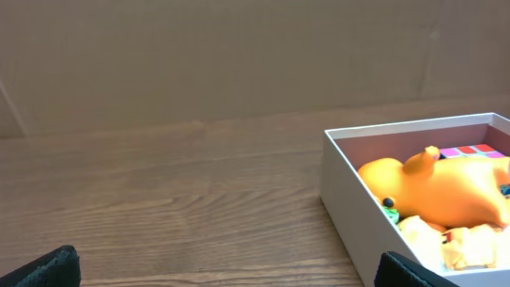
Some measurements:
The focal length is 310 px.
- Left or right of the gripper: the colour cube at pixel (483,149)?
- Right.
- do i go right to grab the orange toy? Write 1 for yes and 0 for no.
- 1
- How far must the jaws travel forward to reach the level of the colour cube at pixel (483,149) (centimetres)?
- 23.3 cm.
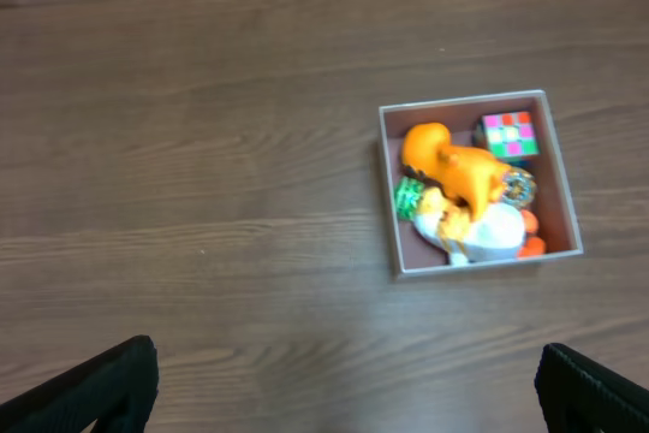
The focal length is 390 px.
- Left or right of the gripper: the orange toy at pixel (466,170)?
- Right.
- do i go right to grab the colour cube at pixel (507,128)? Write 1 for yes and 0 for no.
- 1
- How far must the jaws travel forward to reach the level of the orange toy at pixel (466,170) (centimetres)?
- 34.5 cm.
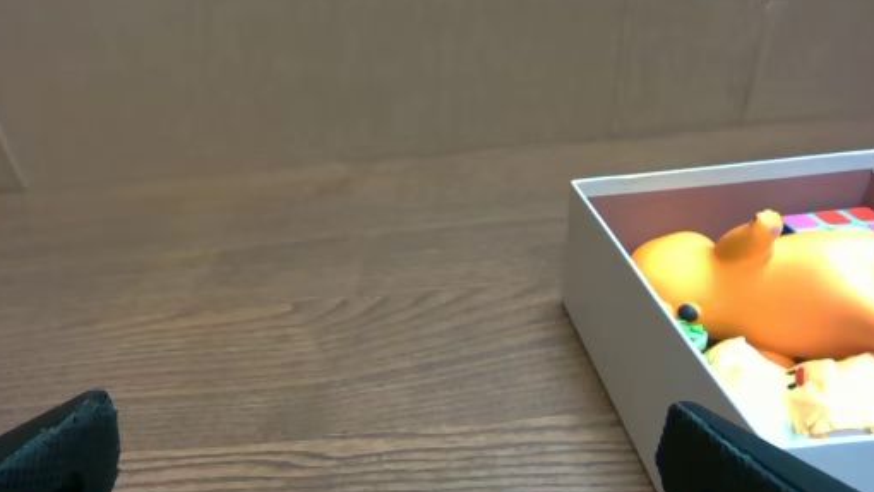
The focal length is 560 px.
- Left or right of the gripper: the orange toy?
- Right.
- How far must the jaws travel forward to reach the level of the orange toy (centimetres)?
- 15.3 cm.
